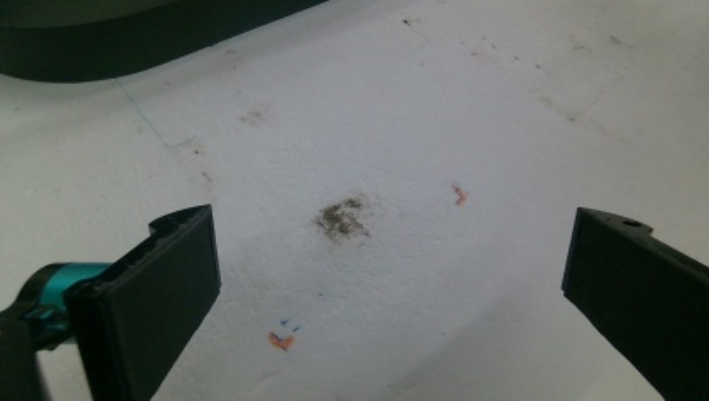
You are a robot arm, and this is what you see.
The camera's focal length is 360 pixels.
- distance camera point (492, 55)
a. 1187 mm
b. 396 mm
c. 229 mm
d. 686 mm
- c
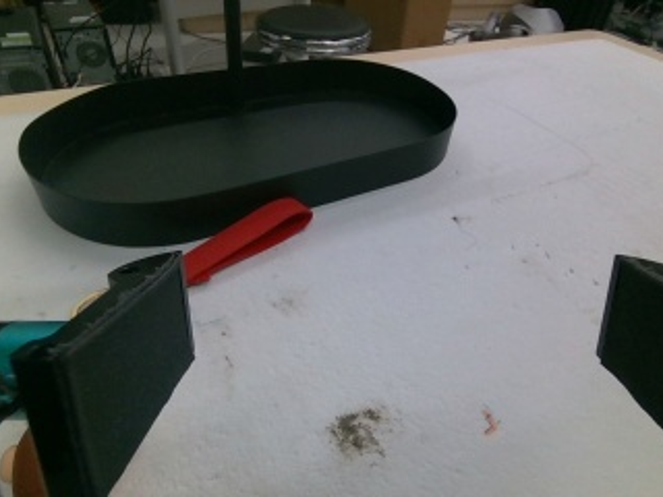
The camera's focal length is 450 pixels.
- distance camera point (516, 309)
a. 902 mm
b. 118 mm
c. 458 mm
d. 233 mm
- d
